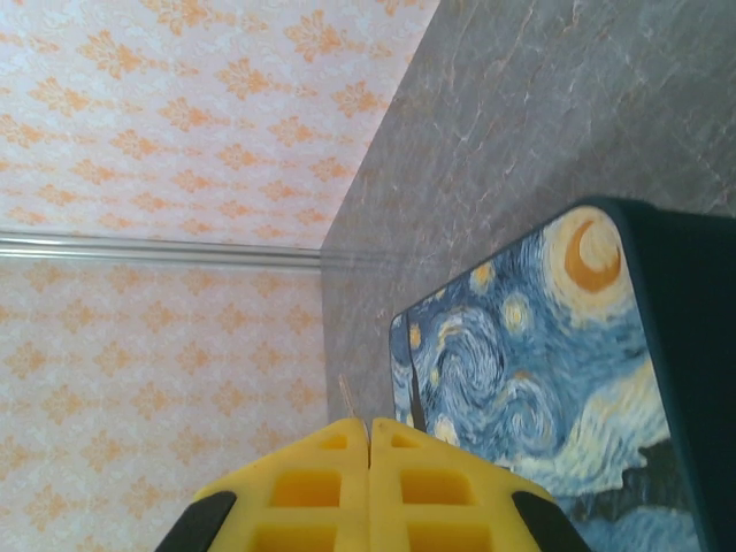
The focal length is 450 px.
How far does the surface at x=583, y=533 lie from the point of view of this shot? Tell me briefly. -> That's 12.2 cm.
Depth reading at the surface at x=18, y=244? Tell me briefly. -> Approximately 73.6 cm.
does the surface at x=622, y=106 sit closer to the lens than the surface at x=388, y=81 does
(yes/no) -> yes
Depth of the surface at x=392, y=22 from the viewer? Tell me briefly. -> 42.1 cm.
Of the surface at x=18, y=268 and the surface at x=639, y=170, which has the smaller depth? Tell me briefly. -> Should be the surface at x=639, y=170.
